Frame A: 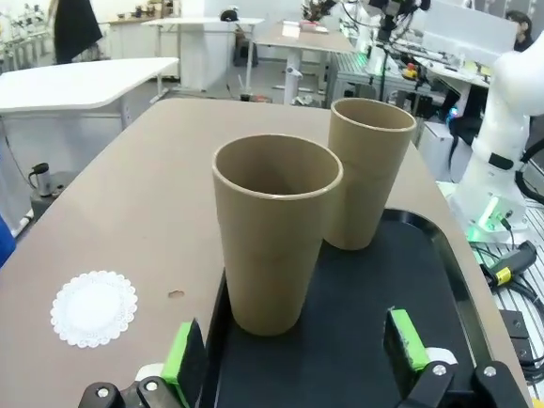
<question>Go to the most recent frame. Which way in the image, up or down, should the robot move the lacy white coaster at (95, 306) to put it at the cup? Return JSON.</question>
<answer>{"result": "up"}</answer>
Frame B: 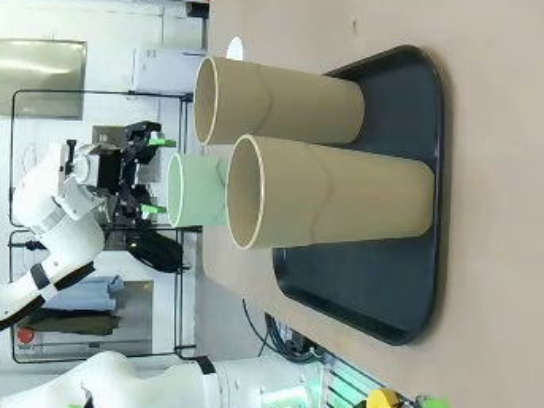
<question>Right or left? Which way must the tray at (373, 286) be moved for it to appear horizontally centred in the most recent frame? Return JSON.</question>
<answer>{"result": "left"}</answer>
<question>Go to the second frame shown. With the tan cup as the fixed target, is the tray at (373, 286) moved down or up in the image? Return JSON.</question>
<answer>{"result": "up"}</answer>
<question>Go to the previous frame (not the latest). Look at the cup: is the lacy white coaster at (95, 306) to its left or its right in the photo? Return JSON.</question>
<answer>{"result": "left"}</answer>
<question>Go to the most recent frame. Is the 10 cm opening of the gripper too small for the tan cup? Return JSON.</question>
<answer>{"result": false}</answer>
